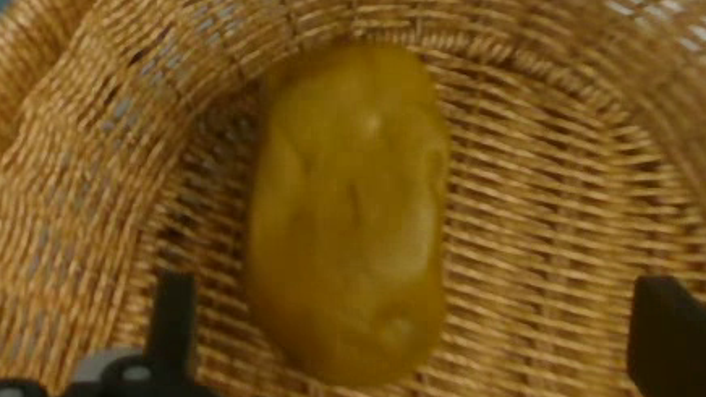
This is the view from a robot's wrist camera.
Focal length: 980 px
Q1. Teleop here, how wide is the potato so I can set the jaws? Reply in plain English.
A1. Side to side, the width of the potato is about 49mm.

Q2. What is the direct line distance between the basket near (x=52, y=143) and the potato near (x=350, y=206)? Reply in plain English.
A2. Between the basket and the potato, the distance is 84mm.

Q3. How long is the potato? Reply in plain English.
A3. Tip to tip, the potato measures about 89mm.

